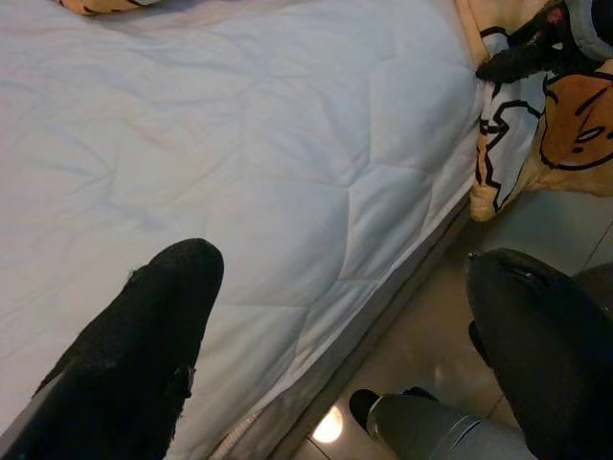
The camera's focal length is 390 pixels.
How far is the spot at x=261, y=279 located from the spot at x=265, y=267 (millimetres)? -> 10 mm
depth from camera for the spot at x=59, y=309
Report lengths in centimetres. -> 30.0 cm
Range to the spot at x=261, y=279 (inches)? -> 12.3 in
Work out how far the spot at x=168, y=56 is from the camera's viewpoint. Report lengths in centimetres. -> 39.4 cm
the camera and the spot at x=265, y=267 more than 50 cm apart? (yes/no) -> no
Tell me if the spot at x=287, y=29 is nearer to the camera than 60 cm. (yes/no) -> yes
